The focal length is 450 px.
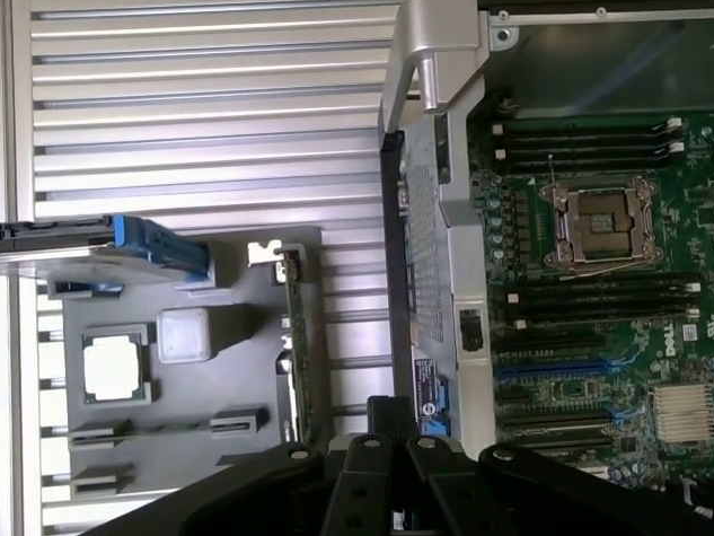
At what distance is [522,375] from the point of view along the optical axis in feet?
1.17

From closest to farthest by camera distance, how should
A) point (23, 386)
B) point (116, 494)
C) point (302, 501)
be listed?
point (302, 501), point (116, 494), point (23, 386)

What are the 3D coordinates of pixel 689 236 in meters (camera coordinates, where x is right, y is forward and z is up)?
(0.278, 0.368, 0.026)

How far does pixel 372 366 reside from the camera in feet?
1.23

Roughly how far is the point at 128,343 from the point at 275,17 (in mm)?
305

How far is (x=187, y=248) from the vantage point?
0.30 m

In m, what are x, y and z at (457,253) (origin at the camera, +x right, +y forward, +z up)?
(0.047, 0.211, 0.007)

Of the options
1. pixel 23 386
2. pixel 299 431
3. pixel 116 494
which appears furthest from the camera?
pixel 23 386

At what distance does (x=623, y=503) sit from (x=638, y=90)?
34.1cm

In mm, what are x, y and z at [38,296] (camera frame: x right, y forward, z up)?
(-269, 373, -24)

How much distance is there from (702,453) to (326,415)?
12.15 inches

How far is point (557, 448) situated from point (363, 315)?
0.619 ft

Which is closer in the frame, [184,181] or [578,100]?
[578,100]

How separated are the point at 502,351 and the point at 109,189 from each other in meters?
0.36

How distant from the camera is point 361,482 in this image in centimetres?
9.2

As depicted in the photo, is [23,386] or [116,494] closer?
[116,494]

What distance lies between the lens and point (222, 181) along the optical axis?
0.38 metres

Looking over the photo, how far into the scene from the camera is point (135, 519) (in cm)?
8.1

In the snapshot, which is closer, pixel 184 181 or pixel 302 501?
pixel 302 501

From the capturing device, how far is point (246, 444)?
364 mm

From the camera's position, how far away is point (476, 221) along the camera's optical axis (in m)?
0.21

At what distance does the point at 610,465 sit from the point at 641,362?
86 millimetres

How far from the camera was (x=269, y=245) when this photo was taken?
25.6 centimetres
